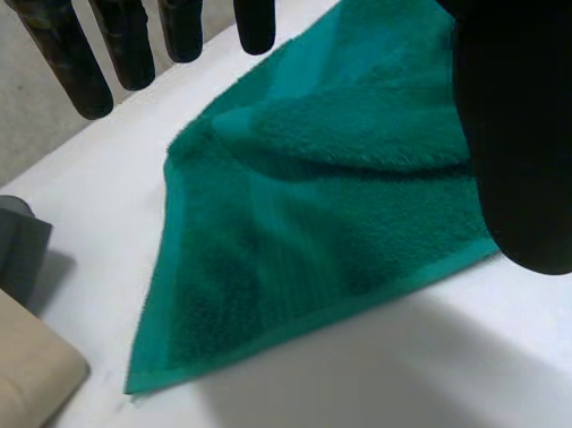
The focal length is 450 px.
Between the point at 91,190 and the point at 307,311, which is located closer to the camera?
the point at 307,311

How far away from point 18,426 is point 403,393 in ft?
0.532

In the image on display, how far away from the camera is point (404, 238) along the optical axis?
19.6 cm

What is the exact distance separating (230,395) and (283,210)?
10.6 centimetres

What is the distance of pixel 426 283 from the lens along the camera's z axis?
0.173 metres

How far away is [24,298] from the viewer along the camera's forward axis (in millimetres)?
273

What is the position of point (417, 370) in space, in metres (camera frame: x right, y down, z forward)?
(0.044, 0.052, 0.149)

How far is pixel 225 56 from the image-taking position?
0.602m

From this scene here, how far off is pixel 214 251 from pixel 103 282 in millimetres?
91

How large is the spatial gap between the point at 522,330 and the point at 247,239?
0.456 ft

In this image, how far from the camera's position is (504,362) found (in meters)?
0.140

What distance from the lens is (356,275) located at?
0.191 meters

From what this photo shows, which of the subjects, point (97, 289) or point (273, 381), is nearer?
point (273, 381)

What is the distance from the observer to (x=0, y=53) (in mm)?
611

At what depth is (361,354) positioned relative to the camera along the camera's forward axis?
0.163 metres

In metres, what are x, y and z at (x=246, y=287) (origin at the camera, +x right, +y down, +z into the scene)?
(-0.019, 0.036, 0.216)

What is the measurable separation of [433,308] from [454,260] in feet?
0.074

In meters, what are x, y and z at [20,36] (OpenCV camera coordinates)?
(-0.379, -0.254, 0.618)

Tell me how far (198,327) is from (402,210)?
0.111 m

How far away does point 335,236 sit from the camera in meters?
0.216

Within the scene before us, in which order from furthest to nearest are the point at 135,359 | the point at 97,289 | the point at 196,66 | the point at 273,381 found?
1. the point at 196,66
2. the point at 97,289
3. the point at 135,359
4. the point at 273,381

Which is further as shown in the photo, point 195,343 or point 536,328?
point 195,343

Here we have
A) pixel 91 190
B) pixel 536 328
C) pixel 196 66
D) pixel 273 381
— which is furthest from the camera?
pixel 196 66
